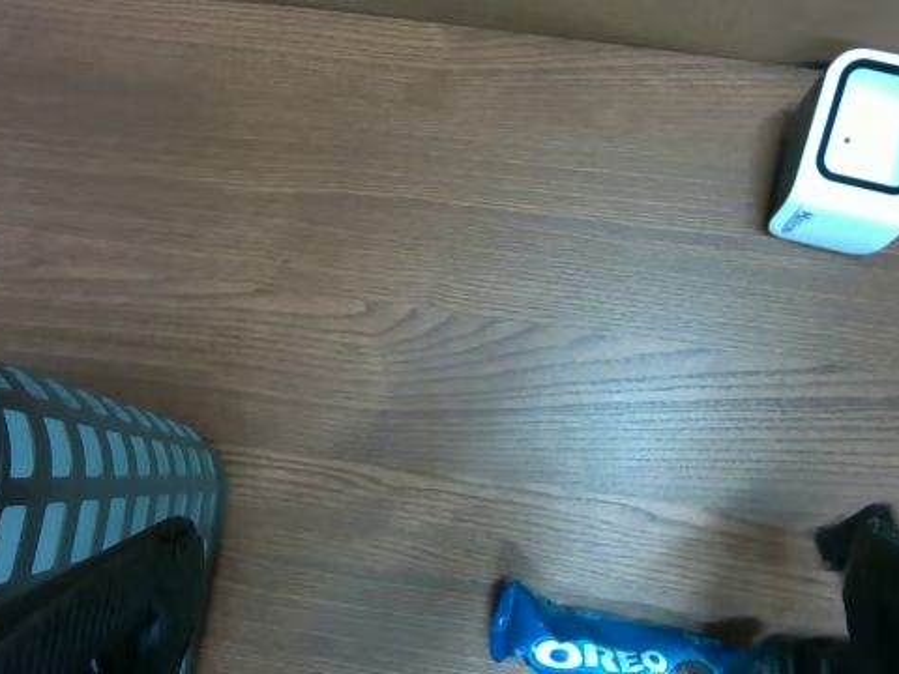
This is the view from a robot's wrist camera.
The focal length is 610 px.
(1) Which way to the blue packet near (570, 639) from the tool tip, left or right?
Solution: Right
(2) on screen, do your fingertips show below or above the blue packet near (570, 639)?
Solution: Above
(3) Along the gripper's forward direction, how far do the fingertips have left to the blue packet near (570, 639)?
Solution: ~19.5 cm
